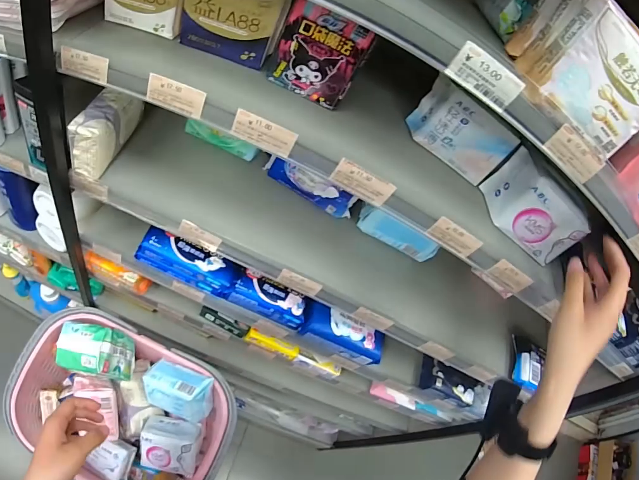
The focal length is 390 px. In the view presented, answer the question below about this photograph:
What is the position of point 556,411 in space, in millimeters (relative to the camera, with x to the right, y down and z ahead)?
(239, 150, 299)

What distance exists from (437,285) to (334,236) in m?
0.192

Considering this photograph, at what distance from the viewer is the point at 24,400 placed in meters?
0.506

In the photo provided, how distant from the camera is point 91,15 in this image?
0.323 meters

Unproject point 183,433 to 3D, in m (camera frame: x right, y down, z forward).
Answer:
(-0.228, 0.336, 0.588)

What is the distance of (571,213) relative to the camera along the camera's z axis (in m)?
0.368

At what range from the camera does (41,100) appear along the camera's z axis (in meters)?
0.303

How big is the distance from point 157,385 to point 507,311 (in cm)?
65.5

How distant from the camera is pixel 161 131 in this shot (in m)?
0.531

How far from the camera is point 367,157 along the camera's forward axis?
1.206 feet

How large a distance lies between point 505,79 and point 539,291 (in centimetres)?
26.4

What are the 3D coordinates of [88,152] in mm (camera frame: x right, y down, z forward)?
(-268, -113, 398)

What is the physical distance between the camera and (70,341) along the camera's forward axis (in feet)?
1.795

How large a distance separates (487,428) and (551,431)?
92mm

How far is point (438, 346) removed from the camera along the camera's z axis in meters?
0.549

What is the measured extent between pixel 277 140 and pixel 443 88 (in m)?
0.194

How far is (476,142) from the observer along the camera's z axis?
39.4cm

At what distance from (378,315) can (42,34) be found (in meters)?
0.514
